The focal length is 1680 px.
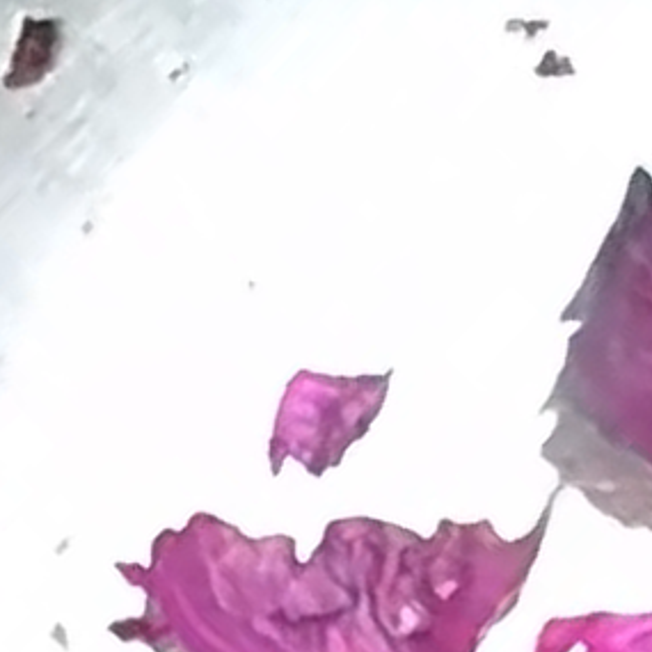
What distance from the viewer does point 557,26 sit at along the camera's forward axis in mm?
636

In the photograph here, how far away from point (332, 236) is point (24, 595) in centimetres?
16.7

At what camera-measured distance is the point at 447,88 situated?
62.8 cm

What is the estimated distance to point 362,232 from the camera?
60.7cm

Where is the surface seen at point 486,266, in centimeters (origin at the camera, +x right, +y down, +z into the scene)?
(5.7, -2.1, 60.0)

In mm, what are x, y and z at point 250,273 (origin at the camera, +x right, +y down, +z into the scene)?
(-27, -19, 599)

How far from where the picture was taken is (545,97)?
24.58 inches

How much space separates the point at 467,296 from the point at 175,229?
10.7cm

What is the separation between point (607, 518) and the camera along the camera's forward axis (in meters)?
0.56

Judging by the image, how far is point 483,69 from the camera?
2.069 feet

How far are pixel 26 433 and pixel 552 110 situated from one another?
0.22 m

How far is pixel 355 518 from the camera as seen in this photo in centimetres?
55.0

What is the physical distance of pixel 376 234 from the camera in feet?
1.99

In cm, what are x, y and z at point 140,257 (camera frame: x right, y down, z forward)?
(-6.6, -2.4, 60.1)

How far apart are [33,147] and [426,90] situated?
5.75 inches

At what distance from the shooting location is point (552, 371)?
0.58 metres

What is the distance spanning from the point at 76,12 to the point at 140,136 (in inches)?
2.28
